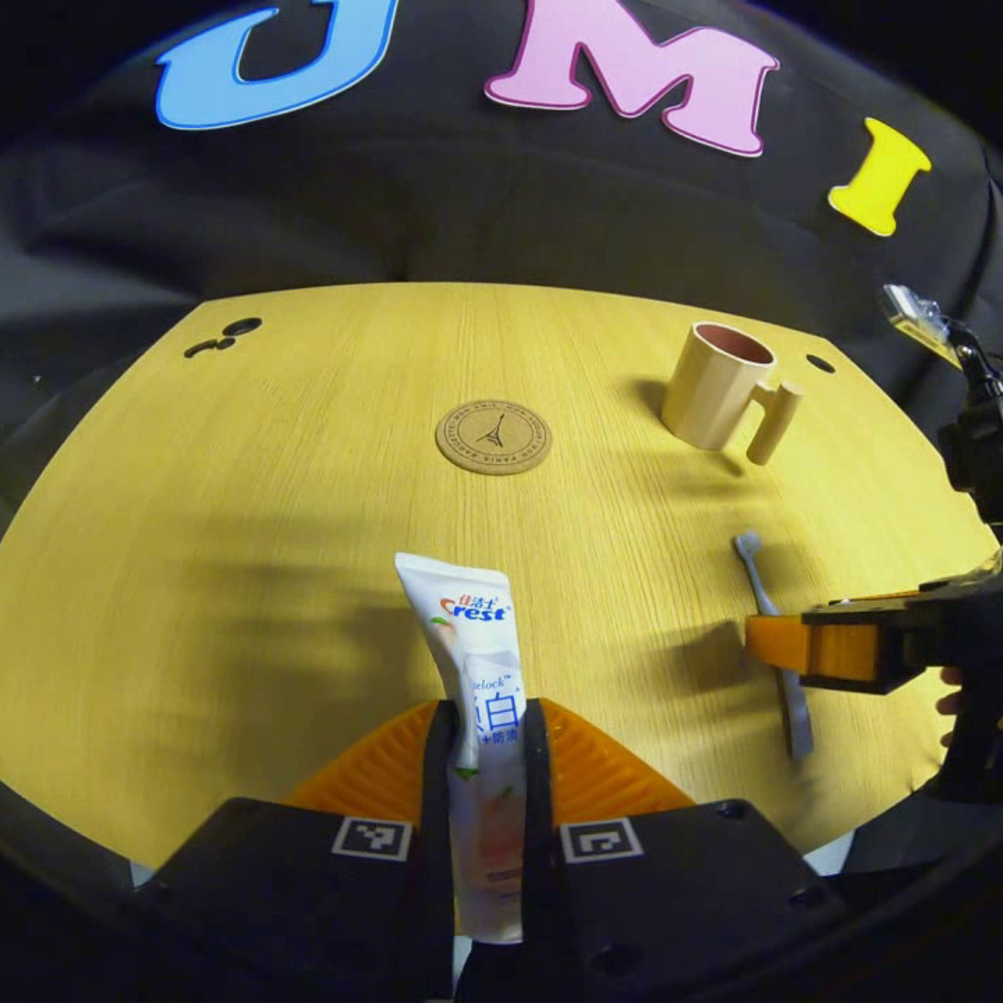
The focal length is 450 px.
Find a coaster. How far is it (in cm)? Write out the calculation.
Position in the image: (495, 438)
Edge pixels: (435, 438), (550, 438)
Size in pixels = 550 - 435 = 115 px
Actual size ~ 9.0 cm
Depth = focal length * actual size / size in pixels = 450 * 9.0 / 115 = 35.2 cm
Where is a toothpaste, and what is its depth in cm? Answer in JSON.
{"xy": [478, 697], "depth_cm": 12.1}
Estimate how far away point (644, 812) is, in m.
0.070
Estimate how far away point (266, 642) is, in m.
0.216
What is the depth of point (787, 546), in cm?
27.9
